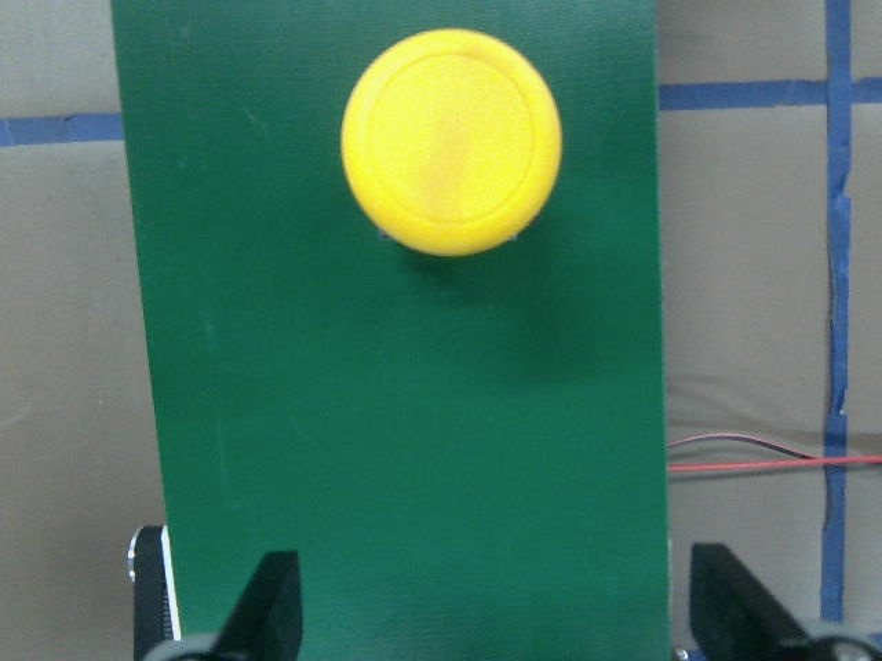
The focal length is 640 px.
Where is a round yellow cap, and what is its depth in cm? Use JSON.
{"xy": [451, 131], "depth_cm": 13.2}
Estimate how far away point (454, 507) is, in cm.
19.1
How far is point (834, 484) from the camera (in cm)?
26.9
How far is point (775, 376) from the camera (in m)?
0.264
